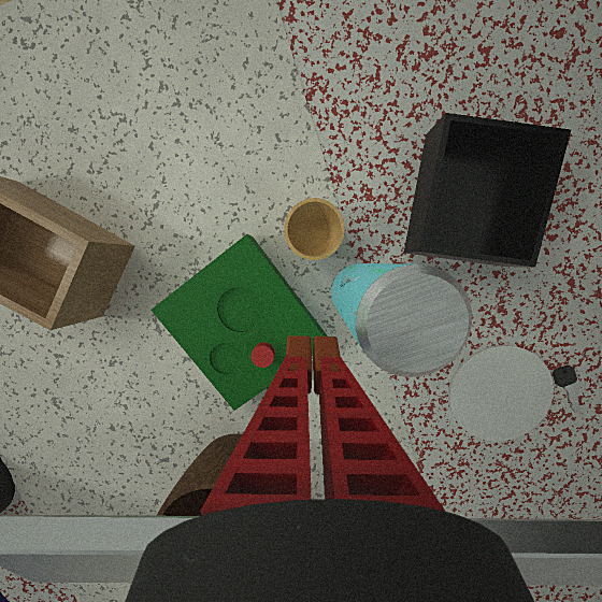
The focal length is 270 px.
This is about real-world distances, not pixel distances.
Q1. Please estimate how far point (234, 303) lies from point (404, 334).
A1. ~0.156 m.

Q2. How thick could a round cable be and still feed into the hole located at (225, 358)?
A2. ~0.029 m.

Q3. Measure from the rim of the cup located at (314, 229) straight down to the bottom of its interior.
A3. ~0.031 m.

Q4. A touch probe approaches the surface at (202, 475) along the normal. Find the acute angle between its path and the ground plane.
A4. ~2 degrees.

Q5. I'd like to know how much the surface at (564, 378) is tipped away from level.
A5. ~1 degree.

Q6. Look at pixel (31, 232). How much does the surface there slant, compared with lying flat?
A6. ~0 degrees.

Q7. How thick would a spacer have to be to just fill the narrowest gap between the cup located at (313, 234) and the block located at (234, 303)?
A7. ~0.023 m.

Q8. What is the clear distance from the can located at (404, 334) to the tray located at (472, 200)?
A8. ~0.027 m.

